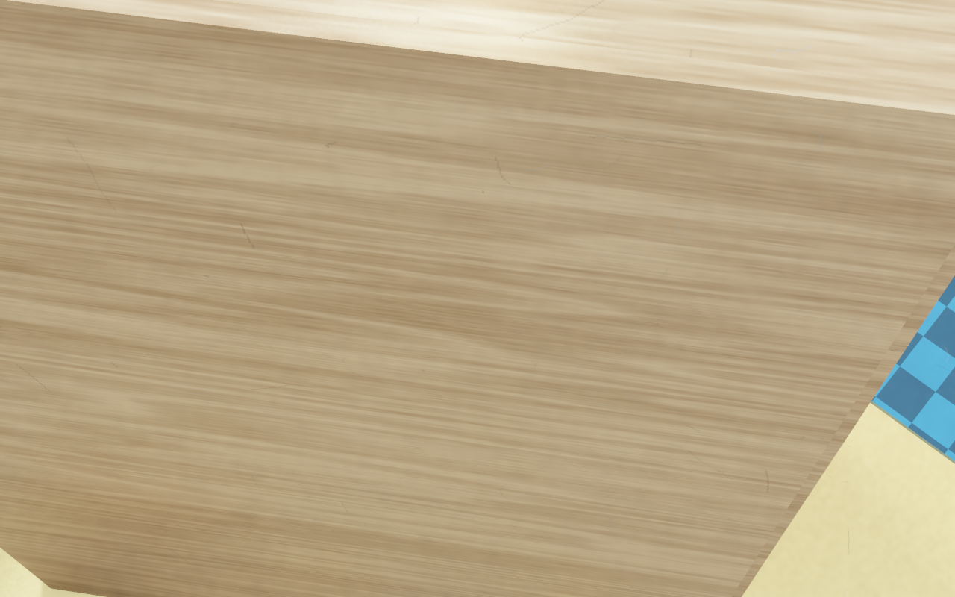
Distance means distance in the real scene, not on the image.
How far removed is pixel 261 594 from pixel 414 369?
0.277 metres

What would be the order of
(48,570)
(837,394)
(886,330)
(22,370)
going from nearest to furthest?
1. (886,330)
2. (837,394)
3. (22,370)
4. (48,570)

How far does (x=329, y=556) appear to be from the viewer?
19.37 inches

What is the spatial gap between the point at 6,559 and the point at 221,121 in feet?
1.480

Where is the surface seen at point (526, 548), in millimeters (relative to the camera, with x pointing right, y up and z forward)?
(14, -74, 443)

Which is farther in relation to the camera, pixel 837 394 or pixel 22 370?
pixel 22 370

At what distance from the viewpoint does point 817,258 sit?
0.243m

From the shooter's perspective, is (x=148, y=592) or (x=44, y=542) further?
(x=148, y=592)

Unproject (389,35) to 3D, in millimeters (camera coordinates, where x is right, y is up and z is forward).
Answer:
(-12, 36, 205)

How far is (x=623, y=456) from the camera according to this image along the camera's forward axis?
350mm

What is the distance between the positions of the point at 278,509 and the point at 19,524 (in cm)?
12.6

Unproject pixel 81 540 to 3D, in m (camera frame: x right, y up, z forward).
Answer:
(-0.139, -0.085, 0.529)

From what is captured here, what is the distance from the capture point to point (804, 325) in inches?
10.53

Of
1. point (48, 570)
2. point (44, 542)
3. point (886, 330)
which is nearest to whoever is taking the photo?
point (886, 330)

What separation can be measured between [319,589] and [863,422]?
0.253 metres

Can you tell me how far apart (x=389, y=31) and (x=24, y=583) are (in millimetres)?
482

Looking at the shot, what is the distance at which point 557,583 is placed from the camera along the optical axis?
18.84 inches

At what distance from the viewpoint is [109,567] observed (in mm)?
566

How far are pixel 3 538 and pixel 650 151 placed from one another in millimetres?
397

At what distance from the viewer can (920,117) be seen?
0.200 meters

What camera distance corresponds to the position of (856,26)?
20.4cm

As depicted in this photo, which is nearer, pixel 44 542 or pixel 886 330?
pixel 886 330

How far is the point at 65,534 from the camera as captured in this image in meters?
0.524
